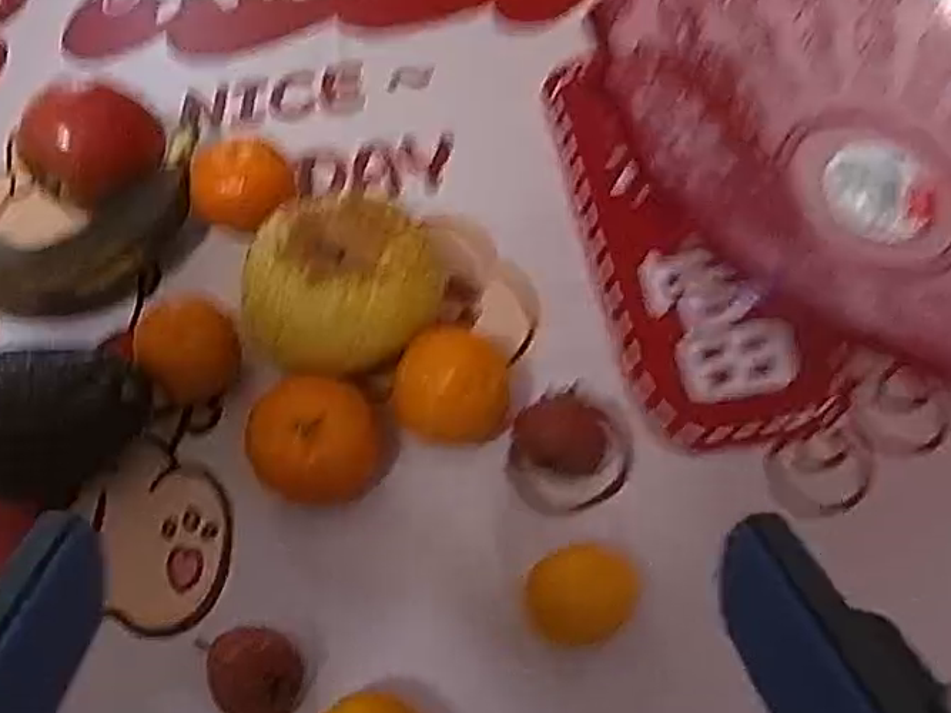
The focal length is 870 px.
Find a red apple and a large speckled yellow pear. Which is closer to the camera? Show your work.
Red apple: at (89, 140), depth: about 34.1 cm
Large speckled yellow pear: at (341, 274), depth: about 28.2 cm
Depths: 28.2 < 34.1
Answer: large speckled yellow pear
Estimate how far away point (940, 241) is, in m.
0.328
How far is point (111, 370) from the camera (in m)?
0.287
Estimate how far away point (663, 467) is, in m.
0.291
